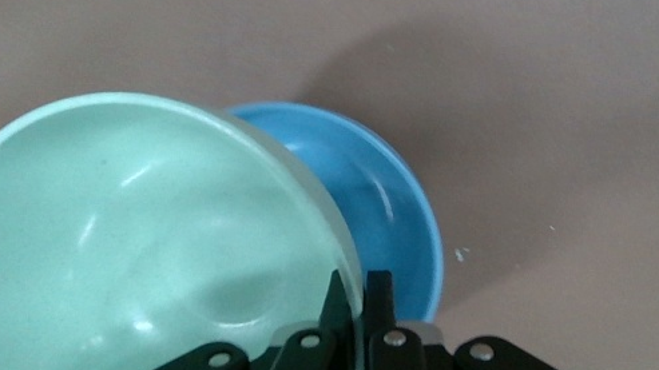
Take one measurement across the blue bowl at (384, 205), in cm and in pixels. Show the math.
Real span ≈ 9.8 cm
Edge pixels: (289, 103), (440, 287)
Apparent span = √((440 - 289)² + (287 - 103)²) = 238 px
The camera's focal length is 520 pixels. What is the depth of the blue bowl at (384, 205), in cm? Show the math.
Depth = focal length × real span / apparent span = 520 × 9.8 / 238 = 21.4 cm
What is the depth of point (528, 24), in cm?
23.8
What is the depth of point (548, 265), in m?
0.255
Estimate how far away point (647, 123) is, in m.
0.238
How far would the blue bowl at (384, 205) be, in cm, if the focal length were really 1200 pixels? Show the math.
Depth = focal length × real span / apparent span = 1200 × 9.8 / 238 = 49.4 cm
